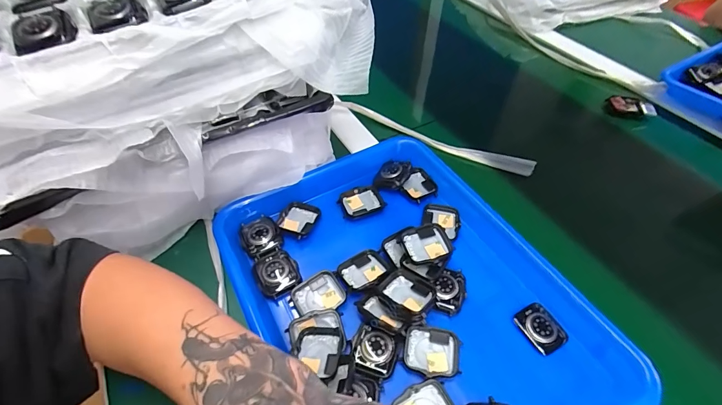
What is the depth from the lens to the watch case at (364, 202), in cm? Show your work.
Edges: (342, 209), (379, 194)
Physical span across the view ≈ 4.3 cm
Apparent span = sqrt((379 - 342)^2 + (209 - 194)^2) = 40 px
Focal length ≈ 370 px
Depth = focal length * physical span / apparent span = 370 * 4.3 / 40 = 39.8 cm
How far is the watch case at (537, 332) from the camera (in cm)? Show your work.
Edges: (523, 308), (558, 349)
Physical span across the view ≈ 4.5 cm
Apparent span = sqrt((558 - 523)^2 + (349 - 308)^2) = 54 px
Depth = focal length * physical span / apparent span = 370 * 4.5 / 54 = 30.8 cm
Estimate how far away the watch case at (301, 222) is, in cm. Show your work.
Edges: (280, 213), (312, 228)
Physical span across the view ≈ 3.7 cm
Apparent span = sqrt((312 - 280)^2 + (228 - 213)^2) = 35 px
Depth = focal length * physical span / apparent span = 370 * 3.7 / 35 = 39.1 cm
